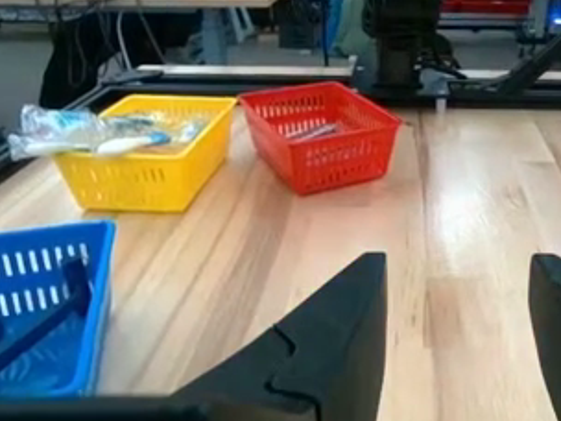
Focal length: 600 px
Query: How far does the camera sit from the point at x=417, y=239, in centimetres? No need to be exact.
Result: 46 cm
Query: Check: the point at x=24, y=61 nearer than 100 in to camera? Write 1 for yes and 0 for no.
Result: 0
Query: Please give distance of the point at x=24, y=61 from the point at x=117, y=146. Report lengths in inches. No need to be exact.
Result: 158 in
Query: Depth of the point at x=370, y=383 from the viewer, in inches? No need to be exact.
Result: 3 in
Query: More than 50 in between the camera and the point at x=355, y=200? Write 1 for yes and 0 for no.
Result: 0
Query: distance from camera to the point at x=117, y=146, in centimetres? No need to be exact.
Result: 51 cm
